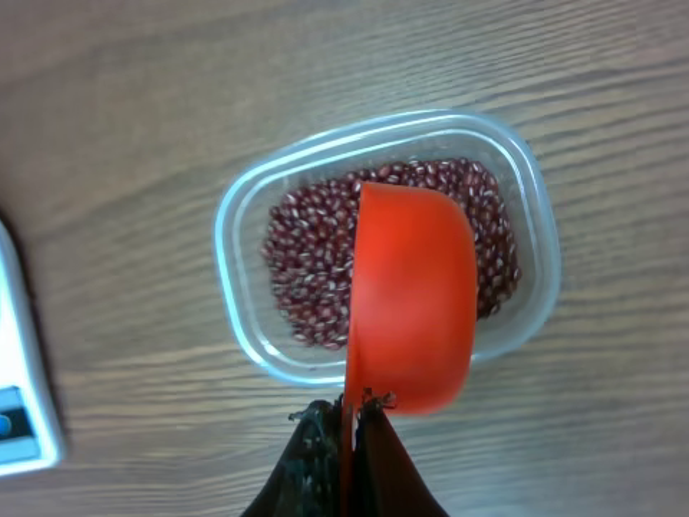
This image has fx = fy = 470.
How much distance separates the camera from pixel (x=81, y=190) in inches? 13.0
What distance is pixel (x=470, y=144) from the camera at in inches? 8.7
In this picture, how far from the camera is pixel (x=503, y=277) in inches? 9.3
